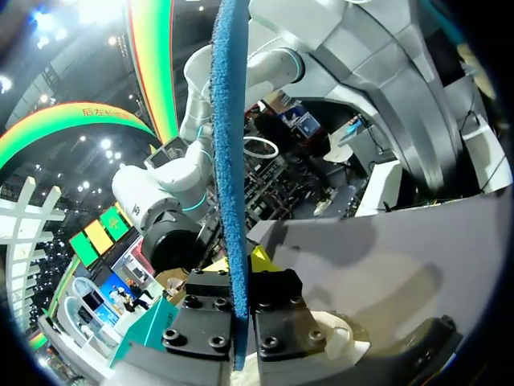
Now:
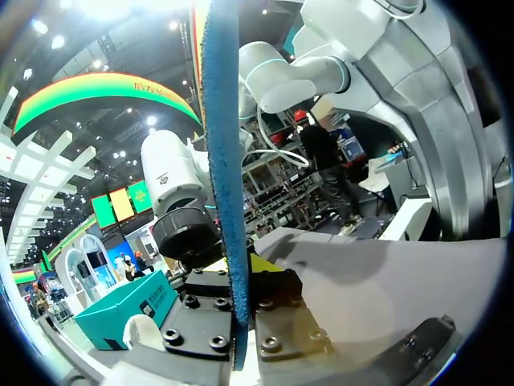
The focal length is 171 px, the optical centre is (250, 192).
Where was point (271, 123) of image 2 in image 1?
hidden
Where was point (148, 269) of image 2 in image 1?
[144, 295]
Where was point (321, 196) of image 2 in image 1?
[288, 177]
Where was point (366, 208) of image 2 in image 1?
[335, 179]
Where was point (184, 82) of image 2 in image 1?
[130, 96]
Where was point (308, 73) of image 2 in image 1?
[263, 71]
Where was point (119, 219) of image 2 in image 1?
[100, 252]
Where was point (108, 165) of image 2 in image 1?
[75, 200]
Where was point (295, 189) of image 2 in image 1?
[262, 177]
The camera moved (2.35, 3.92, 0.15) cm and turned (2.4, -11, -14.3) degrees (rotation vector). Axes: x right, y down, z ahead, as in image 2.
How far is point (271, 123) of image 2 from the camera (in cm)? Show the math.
In image 1: hidden, so can't triangulate
Estimated depth ≈ 251.5 cm
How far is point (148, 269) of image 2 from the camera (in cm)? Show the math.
In image 1: (144, 295)
Lens distortion: too large to triangulate
Estimated depth ≈ 438.4 cm
